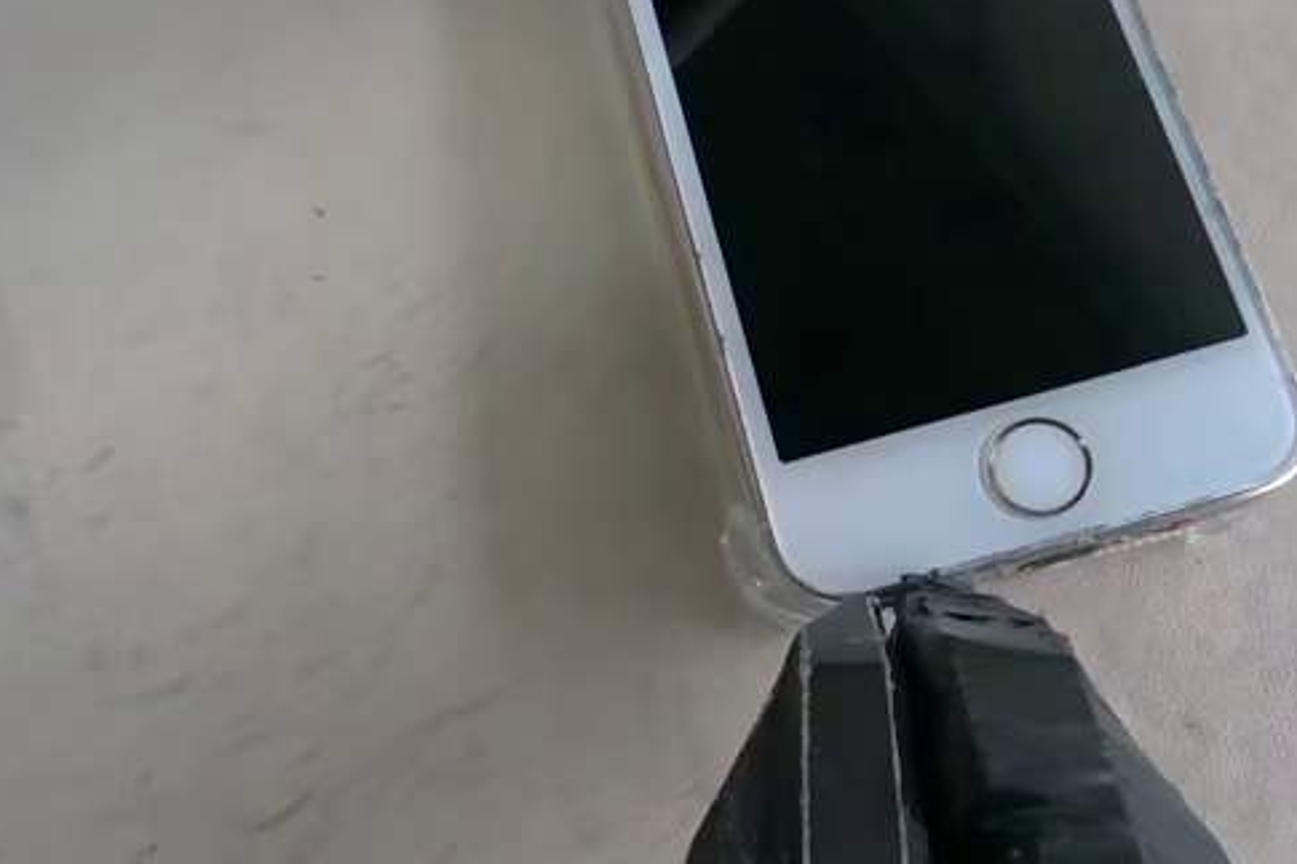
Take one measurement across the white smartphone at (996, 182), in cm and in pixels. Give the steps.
True span ≈ 5.7 cm
Edge pixels: (696, 269), (1184, 129)
Apparent span = √((1184 - 696)² + (269 - 129)²) = 508 px
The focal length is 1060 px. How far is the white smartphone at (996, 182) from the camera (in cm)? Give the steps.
Depth = focal length × true span / apparent span = 1060 × 5.7 / 508 = 11.9 cm
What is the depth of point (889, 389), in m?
0.111
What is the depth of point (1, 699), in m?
0.120
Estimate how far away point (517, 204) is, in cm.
13.3
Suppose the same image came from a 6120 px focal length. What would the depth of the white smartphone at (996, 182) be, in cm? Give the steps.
Depth = focal length × true span / apparent span = 6120 × 5.7 / 508 = 68.7 cm
